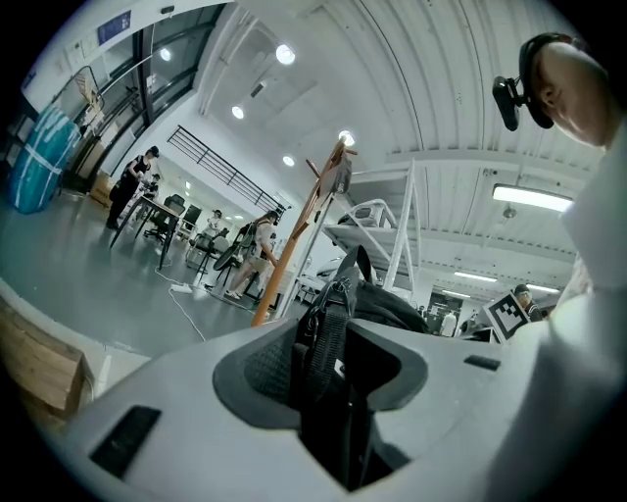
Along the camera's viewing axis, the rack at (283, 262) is 0.482 meters out.
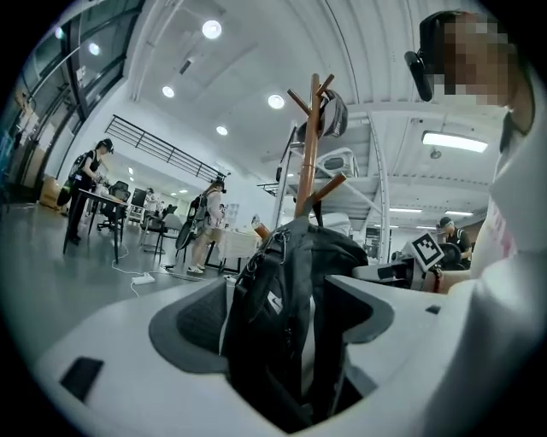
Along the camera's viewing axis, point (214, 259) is 2.164 meters out.
